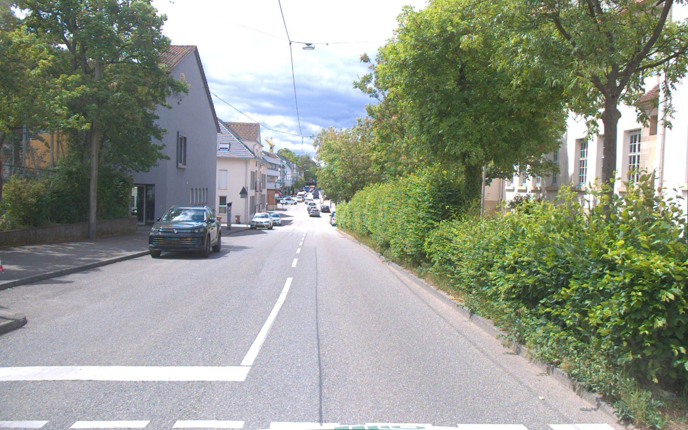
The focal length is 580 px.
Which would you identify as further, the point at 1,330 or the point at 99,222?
the point at 99,222

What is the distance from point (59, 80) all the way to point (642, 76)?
18932mm

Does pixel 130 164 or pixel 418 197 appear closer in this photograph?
pixel 418 197

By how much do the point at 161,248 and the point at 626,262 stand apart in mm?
15884

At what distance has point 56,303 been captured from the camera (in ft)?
30.3

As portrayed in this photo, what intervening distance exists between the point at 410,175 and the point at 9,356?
11.4m

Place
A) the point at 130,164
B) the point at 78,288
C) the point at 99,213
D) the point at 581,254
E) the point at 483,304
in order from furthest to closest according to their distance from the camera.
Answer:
the point at 130,164, the point at 99,213, the point at 78,288, the point at 483,304, the point at 581,254

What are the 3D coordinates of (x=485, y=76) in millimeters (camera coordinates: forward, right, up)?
(11599, 2716, 2590)

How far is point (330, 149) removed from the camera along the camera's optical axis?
49903 mm

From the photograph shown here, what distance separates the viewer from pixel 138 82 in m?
23.9

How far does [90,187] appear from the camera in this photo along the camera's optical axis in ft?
84.0

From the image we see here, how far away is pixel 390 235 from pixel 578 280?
42.2ft

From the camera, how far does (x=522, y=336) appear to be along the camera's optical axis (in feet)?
22.1

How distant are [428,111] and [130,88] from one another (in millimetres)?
16804

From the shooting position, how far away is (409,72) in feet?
38.5

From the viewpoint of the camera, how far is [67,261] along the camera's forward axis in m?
14.9

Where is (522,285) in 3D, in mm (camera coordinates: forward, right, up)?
(7009, 2099, -851)

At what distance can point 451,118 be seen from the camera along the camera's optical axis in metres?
11.6

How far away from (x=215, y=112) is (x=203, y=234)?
3705cm

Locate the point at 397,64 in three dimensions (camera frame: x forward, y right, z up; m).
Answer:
(11.46, 0.96, 2.78)

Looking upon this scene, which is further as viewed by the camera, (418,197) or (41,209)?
(41,209)

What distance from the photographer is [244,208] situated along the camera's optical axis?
6827 centimetres

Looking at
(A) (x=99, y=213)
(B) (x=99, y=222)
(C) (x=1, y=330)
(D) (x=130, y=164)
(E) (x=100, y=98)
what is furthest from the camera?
(D) (x=130, y=164)
